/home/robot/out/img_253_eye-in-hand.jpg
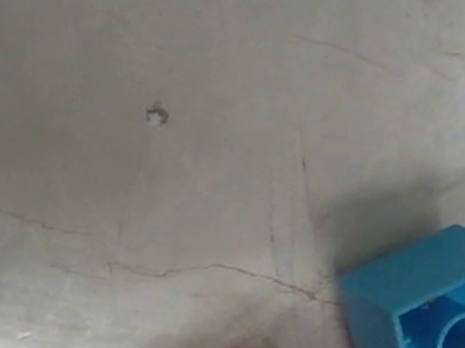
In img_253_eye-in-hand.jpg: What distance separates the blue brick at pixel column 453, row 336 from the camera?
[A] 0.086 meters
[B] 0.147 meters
B
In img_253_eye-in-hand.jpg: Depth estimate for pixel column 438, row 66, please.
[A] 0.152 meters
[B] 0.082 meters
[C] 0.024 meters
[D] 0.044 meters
A
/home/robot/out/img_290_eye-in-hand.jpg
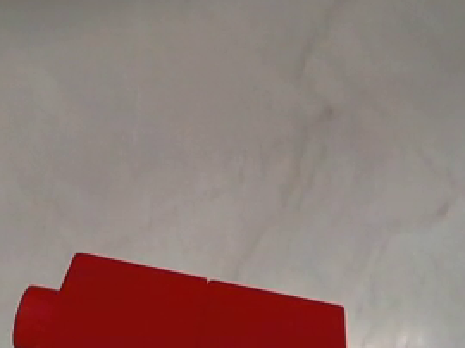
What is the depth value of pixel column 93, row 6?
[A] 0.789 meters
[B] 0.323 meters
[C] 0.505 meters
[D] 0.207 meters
D
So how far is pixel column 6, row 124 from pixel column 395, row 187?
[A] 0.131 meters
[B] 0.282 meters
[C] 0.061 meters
A
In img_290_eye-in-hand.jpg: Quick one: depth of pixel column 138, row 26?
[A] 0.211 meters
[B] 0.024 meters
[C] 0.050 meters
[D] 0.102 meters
A
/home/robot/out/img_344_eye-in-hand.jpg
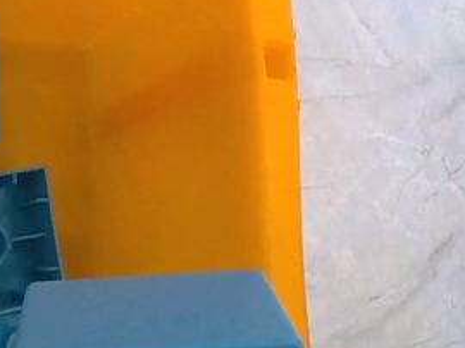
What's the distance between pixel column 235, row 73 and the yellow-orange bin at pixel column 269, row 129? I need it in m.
0.013 meters
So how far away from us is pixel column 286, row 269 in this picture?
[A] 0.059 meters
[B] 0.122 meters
B
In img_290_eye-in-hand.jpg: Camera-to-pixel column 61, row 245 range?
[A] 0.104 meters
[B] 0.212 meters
B
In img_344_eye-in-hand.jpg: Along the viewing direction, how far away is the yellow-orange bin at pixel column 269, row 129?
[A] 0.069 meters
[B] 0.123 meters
B
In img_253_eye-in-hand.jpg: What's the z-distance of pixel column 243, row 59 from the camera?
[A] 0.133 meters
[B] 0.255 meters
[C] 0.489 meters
A
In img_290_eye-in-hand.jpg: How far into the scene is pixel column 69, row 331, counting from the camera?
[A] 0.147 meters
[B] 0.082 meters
B
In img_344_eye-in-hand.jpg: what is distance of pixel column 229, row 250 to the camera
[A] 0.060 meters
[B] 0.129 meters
B
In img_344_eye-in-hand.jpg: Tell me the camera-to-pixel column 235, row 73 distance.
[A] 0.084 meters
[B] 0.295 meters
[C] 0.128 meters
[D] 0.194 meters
C
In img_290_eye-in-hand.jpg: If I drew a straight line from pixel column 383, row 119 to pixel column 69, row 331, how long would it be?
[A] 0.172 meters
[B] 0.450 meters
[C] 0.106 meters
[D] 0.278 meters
A
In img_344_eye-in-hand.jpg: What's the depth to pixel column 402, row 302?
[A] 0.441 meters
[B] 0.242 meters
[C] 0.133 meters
B
